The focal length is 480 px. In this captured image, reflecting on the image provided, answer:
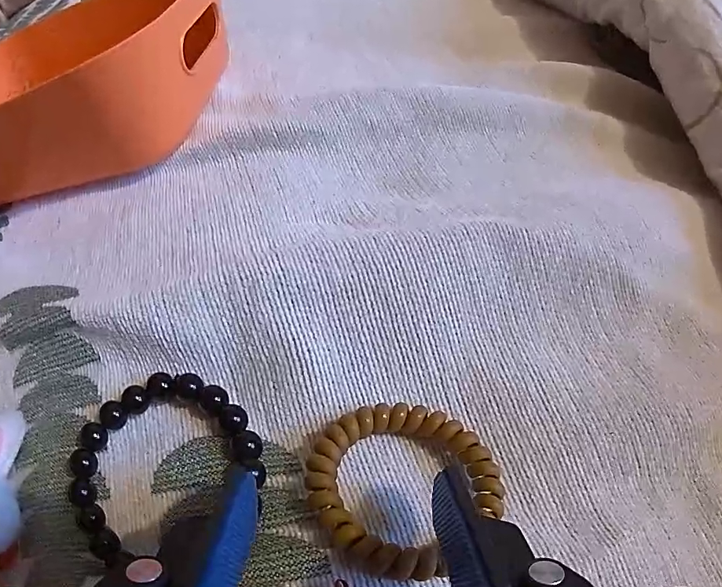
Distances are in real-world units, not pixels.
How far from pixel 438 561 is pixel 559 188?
0.154 metres

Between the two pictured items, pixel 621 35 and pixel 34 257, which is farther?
pixel 621 35

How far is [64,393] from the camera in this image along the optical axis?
147 millimetres

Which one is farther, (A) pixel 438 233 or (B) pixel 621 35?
(B) pixel 621 35

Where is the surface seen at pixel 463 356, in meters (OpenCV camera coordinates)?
(0.033, 0.019, 0.151)

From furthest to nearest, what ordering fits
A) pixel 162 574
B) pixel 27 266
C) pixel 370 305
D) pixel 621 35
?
pixel 621 35, pixel 27 266, pixel 370 305, pixel 162 574

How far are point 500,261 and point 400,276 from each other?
1.38 inches

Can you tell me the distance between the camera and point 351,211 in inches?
7.47

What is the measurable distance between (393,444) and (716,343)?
0.131m

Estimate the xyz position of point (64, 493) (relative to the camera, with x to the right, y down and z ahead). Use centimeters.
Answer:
(-9.6, 6.2, 12.6)

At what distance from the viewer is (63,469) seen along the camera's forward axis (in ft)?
0.429

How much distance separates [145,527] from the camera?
120 millimetres

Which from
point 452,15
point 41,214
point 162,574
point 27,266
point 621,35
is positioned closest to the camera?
point 162,574

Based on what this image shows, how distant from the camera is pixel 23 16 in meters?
0.485

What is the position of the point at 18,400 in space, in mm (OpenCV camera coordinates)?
(-132, 37, 151)

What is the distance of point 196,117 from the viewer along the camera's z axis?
223 mm

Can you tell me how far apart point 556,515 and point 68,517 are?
15.0cm

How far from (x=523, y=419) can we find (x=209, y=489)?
97mm

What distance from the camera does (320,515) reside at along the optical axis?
0.118 metres

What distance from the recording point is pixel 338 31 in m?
0.302

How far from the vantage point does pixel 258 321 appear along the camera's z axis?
0.496ft

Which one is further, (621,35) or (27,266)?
(621,35)

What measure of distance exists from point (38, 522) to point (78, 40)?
298mm
